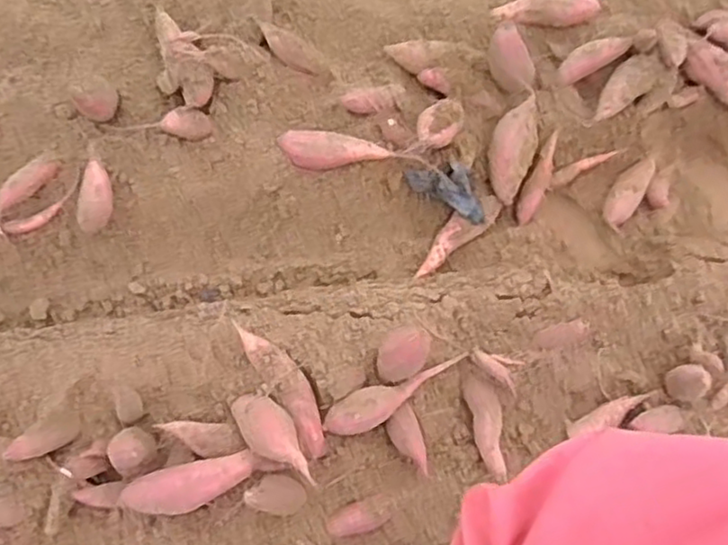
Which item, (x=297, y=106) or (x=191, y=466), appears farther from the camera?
(x=297, y=106)

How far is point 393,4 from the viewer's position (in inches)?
60.31

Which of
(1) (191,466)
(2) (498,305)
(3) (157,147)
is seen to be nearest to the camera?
(1) (191,466)

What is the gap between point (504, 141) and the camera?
1416mm

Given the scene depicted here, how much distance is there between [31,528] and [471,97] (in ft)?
3.818

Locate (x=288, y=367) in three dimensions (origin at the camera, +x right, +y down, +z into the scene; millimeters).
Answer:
(-132, 168, 1184)

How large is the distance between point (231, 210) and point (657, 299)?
86.0 centimetres

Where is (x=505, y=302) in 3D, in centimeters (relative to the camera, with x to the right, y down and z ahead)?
(26.7, 6.0, 128.9)

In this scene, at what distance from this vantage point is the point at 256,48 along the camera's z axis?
4.733 feet

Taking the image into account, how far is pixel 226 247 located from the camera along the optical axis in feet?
4.690

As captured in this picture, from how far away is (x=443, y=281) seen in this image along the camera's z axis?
4.488 feet

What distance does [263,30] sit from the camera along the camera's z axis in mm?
1446

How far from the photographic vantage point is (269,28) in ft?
4.759

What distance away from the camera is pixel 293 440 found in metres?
1.074

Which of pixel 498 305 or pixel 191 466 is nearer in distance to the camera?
pixel 191 466

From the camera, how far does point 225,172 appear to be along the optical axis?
4.636ft

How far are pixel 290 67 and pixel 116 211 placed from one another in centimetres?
46.7

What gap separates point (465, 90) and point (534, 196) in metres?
0.266

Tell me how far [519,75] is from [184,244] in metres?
0.781

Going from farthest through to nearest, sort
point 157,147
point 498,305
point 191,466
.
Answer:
point 157,147 > point 498,305 > point 191,466

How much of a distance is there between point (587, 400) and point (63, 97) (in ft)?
3.872

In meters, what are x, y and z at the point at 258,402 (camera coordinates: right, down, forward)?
(-0.173, 0.215, 1.113)
